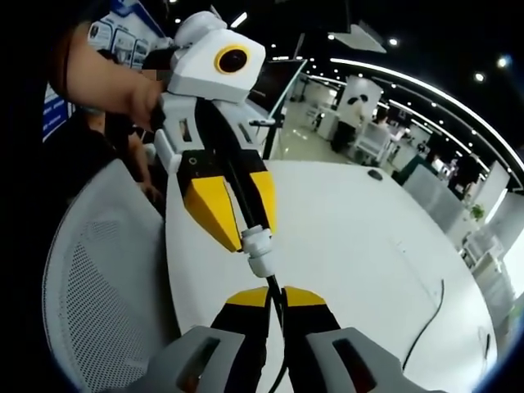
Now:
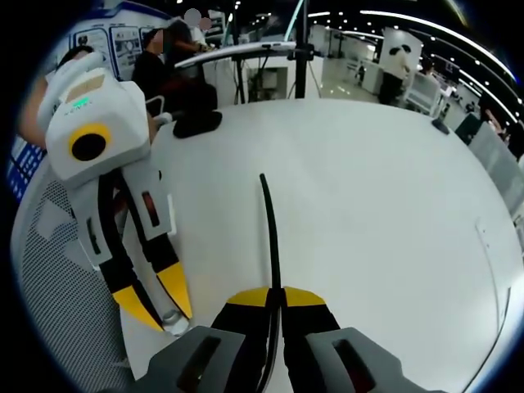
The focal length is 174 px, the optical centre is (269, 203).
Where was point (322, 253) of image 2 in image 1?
[288, 249]
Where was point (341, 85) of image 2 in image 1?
[299, 130]
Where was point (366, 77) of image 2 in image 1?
[322, 124]
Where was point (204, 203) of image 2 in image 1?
hidden
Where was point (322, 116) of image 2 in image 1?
[284, 176]
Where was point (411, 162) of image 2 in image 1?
[339, 205]
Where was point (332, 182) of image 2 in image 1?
[289, 218]
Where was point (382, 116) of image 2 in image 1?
[325, 173]
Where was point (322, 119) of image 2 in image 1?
[284, 178]
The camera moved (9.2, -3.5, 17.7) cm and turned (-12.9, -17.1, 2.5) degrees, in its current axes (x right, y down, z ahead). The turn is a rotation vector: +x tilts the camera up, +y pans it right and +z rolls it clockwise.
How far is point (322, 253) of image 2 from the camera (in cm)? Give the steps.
Same point in image 1: (288, 249)
Lens distortion: small
With the camera's turn undone = (288, 249) rotated by (12.9, 17.1, -2.5) degrees = (344, 208)
Shift in y = 208 - 253 = -45 px
Pixels from centre = 208 - 203 = 5 px
Depth = (focal length * move down - pixels from centre * move ahead) / shift = (174 * (-3.5) - 5 * 17.7) / (-45) = (-609 - 88.5) / (-45) = -697.5 / (-45) = 15.5 cm
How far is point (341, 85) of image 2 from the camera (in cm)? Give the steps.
Same point in image 1: (299, 130)
Lens distortion: too large to triangulate
Estimated depth ~ 279.3 cm
